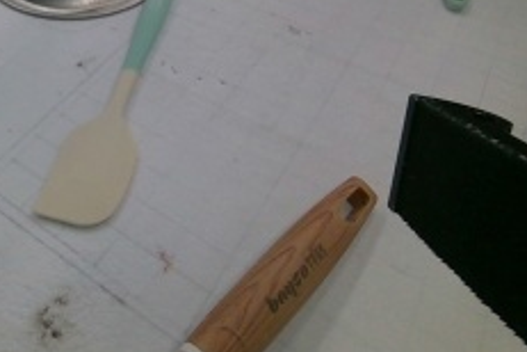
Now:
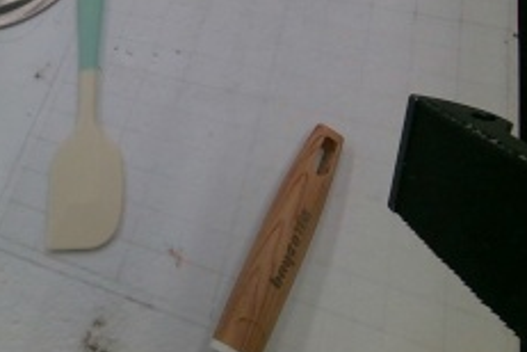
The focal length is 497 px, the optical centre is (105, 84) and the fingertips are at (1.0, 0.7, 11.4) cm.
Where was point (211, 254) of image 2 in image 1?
[204, 270]
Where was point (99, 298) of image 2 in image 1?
[70, 276]
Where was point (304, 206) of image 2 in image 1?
[321, 243]
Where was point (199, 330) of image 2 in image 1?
[169, 341]
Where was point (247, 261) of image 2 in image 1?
[243, 279]
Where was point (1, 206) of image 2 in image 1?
[1, 162]
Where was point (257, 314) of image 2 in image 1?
[243, 329]
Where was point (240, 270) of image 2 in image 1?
[234, 285]
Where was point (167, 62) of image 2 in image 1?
[209, 88]
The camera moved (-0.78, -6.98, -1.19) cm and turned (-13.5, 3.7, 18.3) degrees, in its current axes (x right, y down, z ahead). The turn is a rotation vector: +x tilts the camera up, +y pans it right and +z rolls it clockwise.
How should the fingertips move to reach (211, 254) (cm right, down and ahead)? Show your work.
Same point in image 1: (204, 270)
Lens distortion: small
Without the rotation = (204, 270) rotated by (13.5, -3.7, -18.3) degrees = (199, 113)
Parallax in y = 113 - 254 = -141 px
Pixels from centre = 113 - 84 = 29 px
Depth = (focal length × move down - pixels from centre × move ahead) / parallax = (497 × (-6.98) - 29 × (-1.19)) / (-141) = (-3469.06 - (-34.51)) / (-141) = -3434.55 / (-141) = 24.4 cm
Right of the camera = (x - centre x) × depth / focal length = (211 - 105) × 24.4 / 497 = 5.2 cm
Down from the camera = (y - centre y) × depth / focal length = (254 - 84) × 24.4 / 497 = 8.3 cm
From the fingertips = (right, down, depth) - fingertips = (5.2, 8.3, 24.4) - (1.0, 0.7, 11.4) = (4.2, 7.6, 13.0) cm
Between the fingers? no
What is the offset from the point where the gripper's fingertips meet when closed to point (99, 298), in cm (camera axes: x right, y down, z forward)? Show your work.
Same point in image 1: (70, 276)
Lens distortion: small
Without the rotation = (70, 276) rotated by (13.5, -3.7, -18.3) degrees = (82, 159)
Parallax in y = 159 - 298 = -139 px
Pixels from centre = 159 - 84 = 75 px
Depth = (focal length × move down - pixels from centre × move ahead) / parallax = (497 × (-6.98) - 75 × (-1.19)) / (-139) = (-3469.06 - (-89.25)) / (-139) = -3379.81 / (-139) = 24.3 cm
Right of the camera = (x - centre x) × depth / focal length = (99 - 105) × 24.3 / 497 = -0.3 cm
Down from the camera = (y - centre y) × depth / focal length = (298 - 84) × 24.3 / 497 = 10.5 cm
From the fingertips = (right, down, depth) - fingertips = (-0.3, 10.5, 24.3) - (1.0, 0.7, 11.4) = (-1.3, 9.8, 12.9) cm
Between the fingers? no
